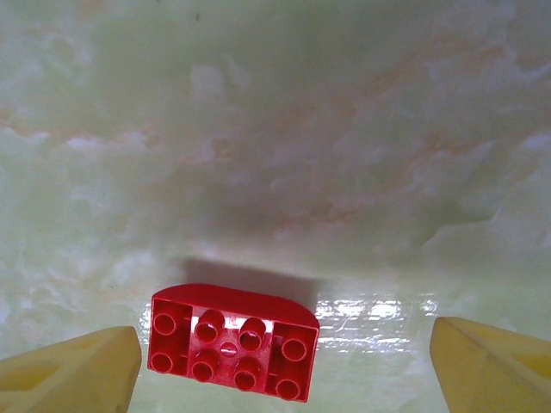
Estimate how far from the lens the red brick located at 232,342 is. Give it in mm. Return JSON.
Answer: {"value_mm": 126}
What's the distance to the table located at 275,129 from the camera position in mm? Return JSON.
Answer: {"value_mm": 129}
How far does the surface at 60,55 lie from the point of view of this shot in mm? Return JSON.
Answer: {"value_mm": 135}
In this picture, how far from the camera is the surface at 411,340 in mm? Return JSON.
Answer: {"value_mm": 136}
Please verify whether the lens is less than 70 millimeters from the surface at 157,203. Return JSON.
Answer: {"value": false}
